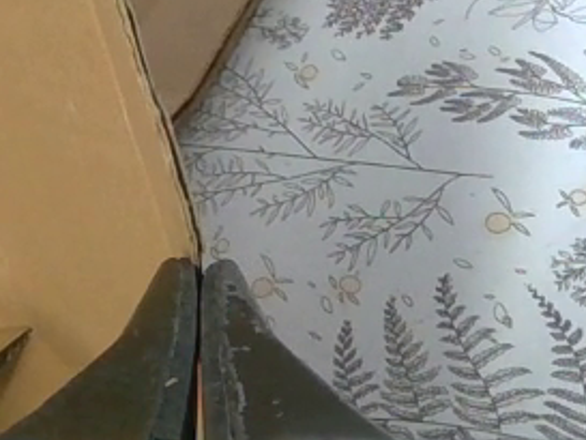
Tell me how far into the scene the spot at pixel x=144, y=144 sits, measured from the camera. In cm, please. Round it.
approx. 15 cm
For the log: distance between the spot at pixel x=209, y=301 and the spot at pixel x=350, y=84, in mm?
approx. 267 mm
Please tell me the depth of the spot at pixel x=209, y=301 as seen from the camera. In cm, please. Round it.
approx. 12 cm
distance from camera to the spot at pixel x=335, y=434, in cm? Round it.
approx. 8 cm
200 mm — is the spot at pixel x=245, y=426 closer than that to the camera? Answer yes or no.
yes
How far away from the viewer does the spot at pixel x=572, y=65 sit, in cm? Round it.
approx. 35 cm
